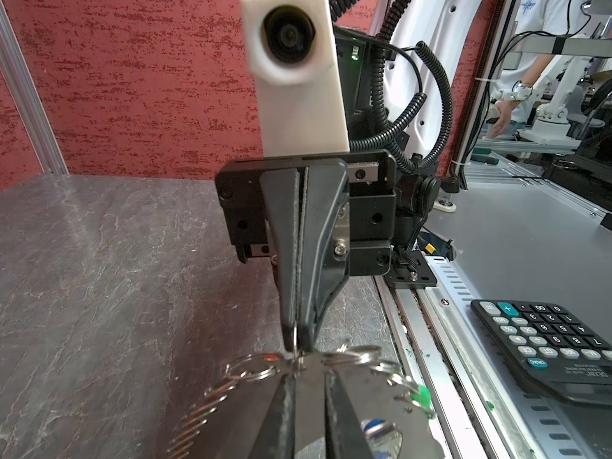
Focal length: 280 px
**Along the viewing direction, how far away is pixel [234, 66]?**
0.612 metres

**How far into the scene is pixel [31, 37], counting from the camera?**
0.586 metres

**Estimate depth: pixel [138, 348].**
0.291 metres

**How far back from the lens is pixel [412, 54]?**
0.277 metres

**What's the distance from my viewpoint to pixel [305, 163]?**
0.149 metres

